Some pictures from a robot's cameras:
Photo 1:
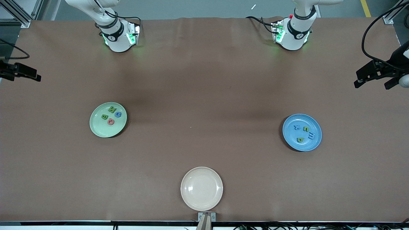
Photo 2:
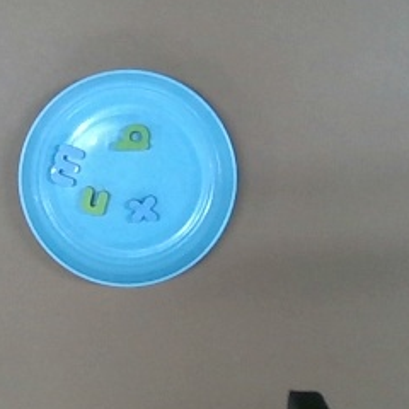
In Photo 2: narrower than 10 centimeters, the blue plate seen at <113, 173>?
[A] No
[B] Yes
A
